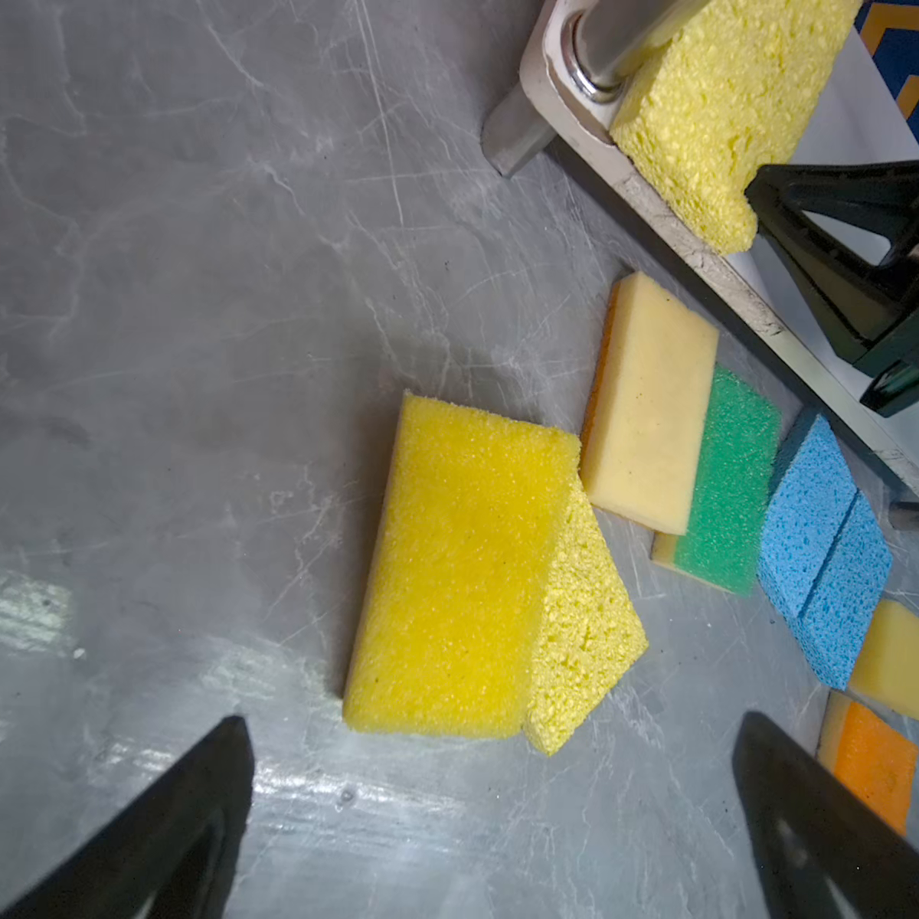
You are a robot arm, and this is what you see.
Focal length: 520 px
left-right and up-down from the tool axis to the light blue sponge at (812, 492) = Right: 23.0 cm, down: 10.1 cm
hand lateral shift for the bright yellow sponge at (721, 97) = Right: 8.9 cm
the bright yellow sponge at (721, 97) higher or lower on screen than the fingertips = Higher
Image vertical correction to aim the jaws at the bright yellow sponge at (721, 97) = Up
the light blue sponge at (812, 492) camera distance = 36.6 cm
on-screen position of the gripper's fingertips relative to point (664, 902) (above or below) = Above
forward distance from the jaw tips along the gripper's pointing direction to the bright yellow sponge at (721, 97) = 17.0 cm
